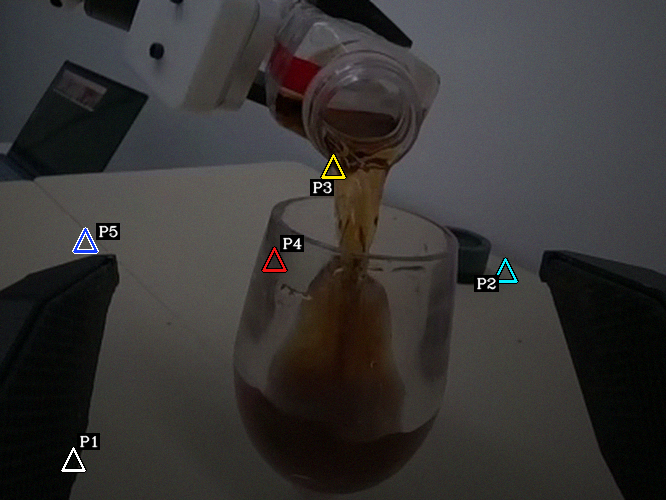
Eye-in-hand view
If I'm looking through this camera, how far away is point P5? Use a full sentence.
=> The camera is separated from point P5 by 58.5 cm.
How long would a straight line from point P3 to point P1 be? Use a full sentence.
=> Taking depth into account, point P3 and point P1 are 14.5 cm apart.
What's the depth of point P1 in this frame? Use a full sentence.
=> The scene depth at point P1 is 8.0 cm.
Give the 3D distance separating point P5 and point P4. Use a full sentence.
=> The direct distance between point P5 and point P4 works out to 44.2 cm.
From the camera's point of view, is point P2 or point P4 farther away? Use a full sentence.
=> When point P4 and point P2 are compared by camera distance, the farther is point P2.
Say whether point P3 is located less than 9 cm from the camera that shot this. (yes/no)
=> No
